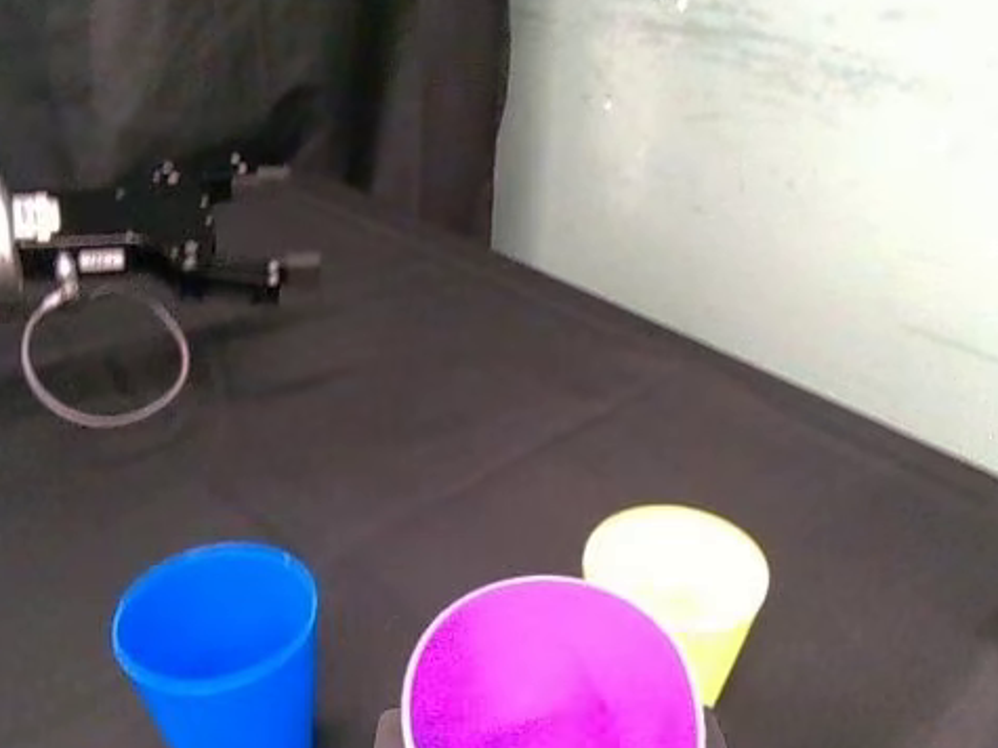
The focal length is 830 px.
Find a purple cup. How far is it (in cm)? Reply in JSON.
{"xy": [549, 740], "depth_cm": 19.4}
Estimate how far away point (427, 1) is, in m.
0.85
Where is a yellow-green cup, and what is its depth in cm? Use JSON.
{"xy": [679, 587], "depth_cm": 29.7}
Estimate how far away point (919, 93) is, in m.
0.67
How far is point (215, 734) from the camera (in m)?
0.26
